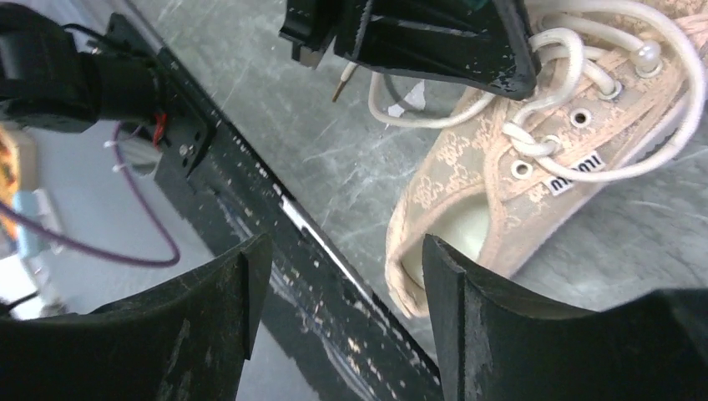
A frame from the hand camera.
Query: Which way does the shoe at (517, 166) travel if it's shoved inward, toward the photo's middle, left or right?
Result: Left.
Query: Would pulling the shoe at (517, 166) to the right bring it closer to the centre of the photo?
Result: No.
